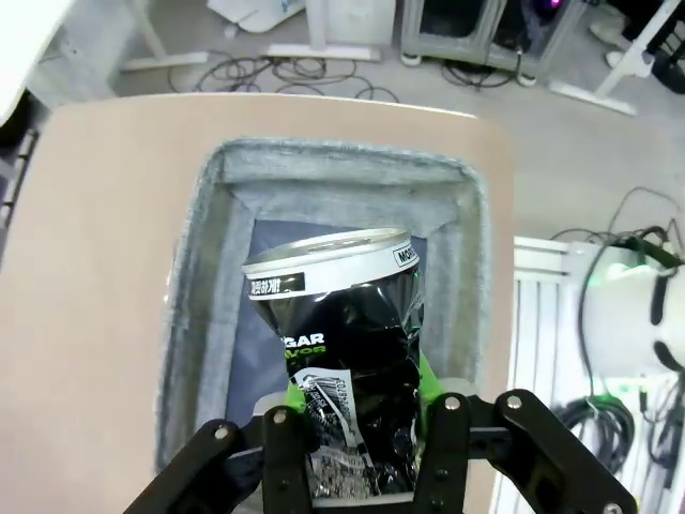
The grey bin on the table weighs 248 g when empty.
1. Distance of the basket seen at (204, 268) from the lens (cm)? A rough figure will do.
31
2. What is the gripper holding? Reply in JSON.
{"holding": "crushed black and white drink can"}
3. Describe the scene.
A robot gripper with black arms holds a crumpled drink can above a grey fabric-like bin on a light brown tabletop. Around the table is a pale grey floor with white furniture legs and loose cables. More cables and white equipment are on the right.
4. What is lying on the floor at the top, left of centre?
It is a tangle of dark cables.
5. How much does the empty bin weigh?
The empty bin weighs 248 g.
